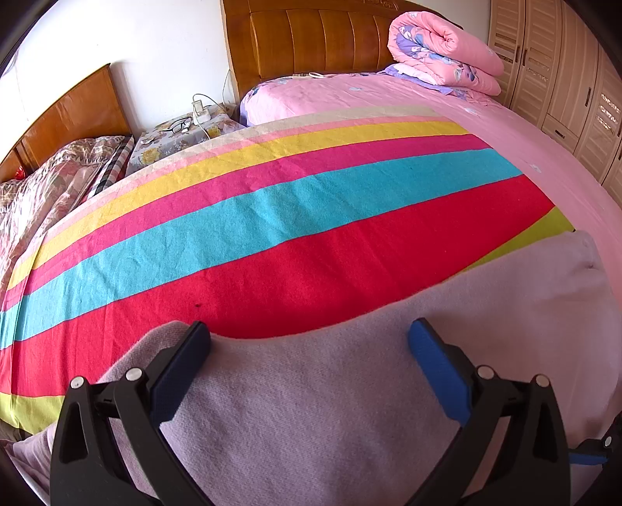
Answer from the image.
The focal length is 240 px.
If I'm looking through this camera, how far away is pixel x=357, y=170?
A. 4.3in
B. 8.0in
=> B
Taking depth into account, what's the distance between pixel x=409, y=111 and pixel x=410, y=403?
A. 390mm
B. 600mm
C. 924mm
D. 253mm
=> A
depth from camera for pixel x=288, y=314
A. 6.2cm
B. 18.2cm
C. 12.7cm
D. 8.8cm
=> C
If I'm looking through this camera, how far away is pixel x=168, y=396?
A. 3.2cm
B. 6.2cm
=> B
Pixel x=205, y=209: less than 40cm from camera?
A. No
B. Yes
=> B
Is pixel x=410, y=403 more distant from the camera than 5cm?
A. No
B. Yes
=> B
